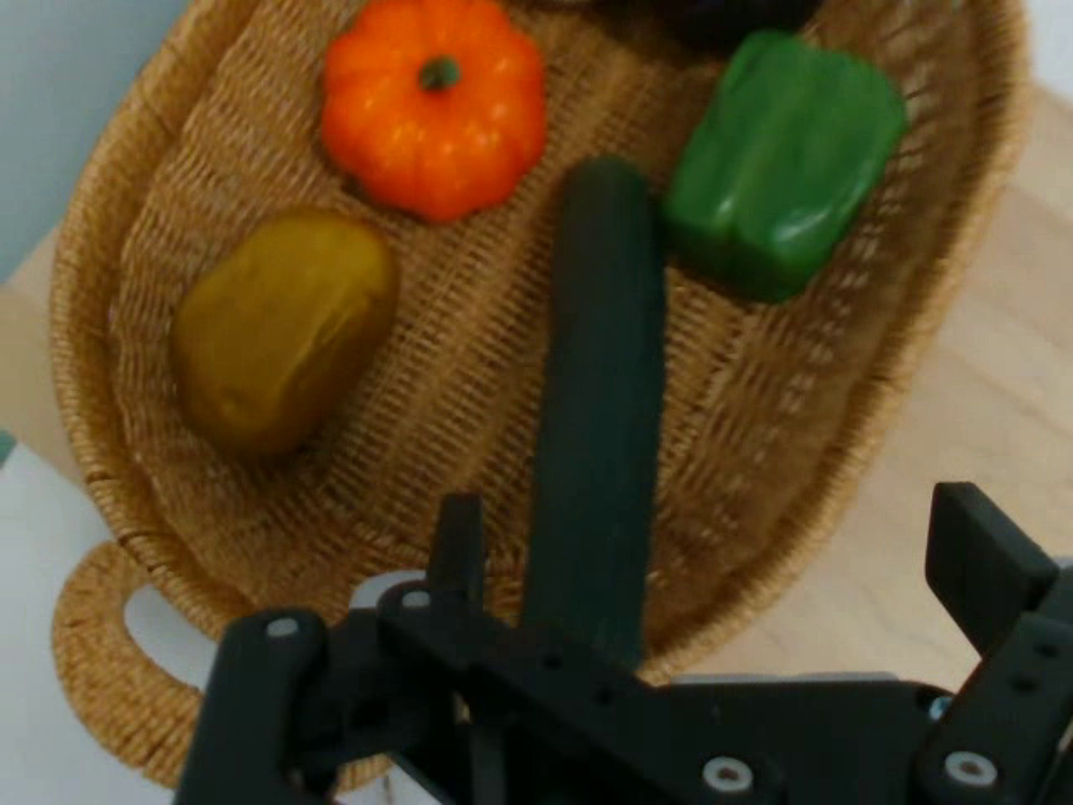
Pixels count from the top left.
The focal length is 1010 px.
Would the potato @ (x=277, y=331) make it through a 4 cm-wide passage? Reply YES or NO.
NO
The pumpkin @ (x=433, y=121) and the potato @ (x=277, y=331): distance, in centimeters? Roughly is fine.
9
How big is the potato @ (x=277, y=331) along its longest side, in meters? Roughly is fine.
0.09
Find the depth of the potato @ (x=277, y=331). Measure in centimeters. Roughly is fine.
34
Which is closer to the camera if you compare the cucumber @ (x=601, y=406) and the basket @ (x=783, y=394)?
cucumber
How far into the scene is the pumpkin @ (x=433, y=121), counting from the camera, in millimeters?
346
